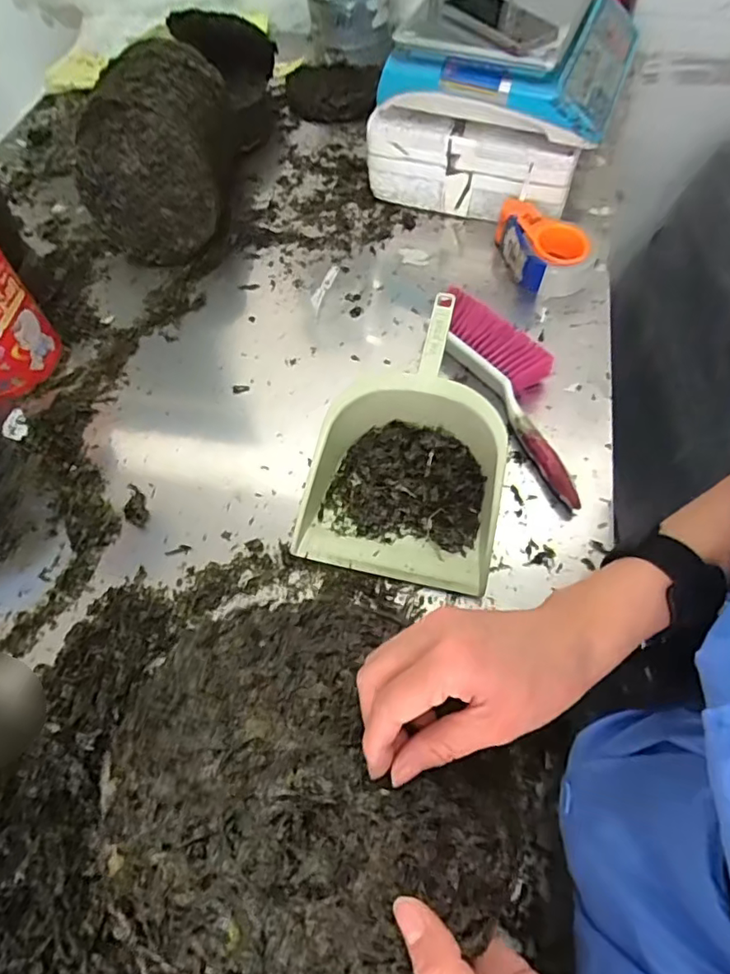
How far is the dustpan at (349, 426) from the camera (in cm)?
67.2
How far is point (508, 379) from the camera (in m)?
0.704
